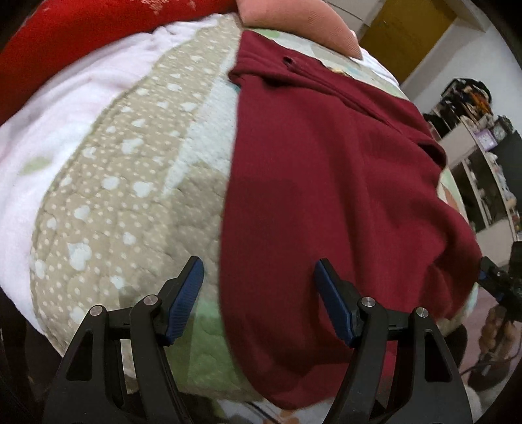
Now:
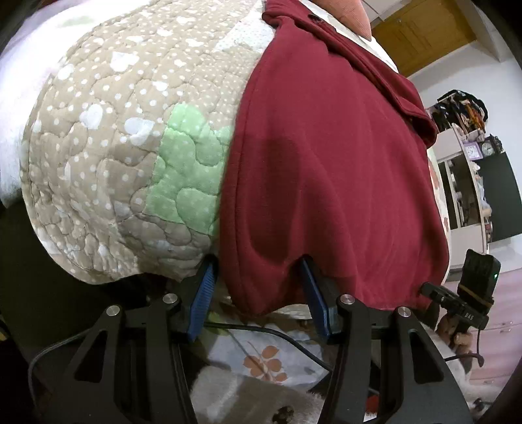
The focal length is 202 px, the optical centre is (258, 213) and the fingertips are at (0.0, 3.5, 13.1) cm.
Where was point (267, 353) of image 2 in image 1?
[285, 413]
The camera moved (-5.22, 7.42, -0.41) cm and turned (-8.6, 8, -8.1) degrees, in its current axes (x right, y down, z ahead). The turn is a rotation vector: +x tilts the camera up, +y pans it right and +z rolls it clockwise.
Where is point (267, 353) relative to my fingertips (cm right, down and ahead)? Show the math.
Match in image 1: (285, 413)
Lens distortion: too large to triangulate
Estimated depth ≈ 24.2 cm
Right of the camera ≈ 1.3 cm
Down from the camera ≈ 20.2 cm
From the fingertips = (right, down, depth) − fingertips = (1.3, 20.2, 24.2) − (0.0, 3.5, 13.1) = (1.3, 16.7, 11.1) cm
Between the fingers? no
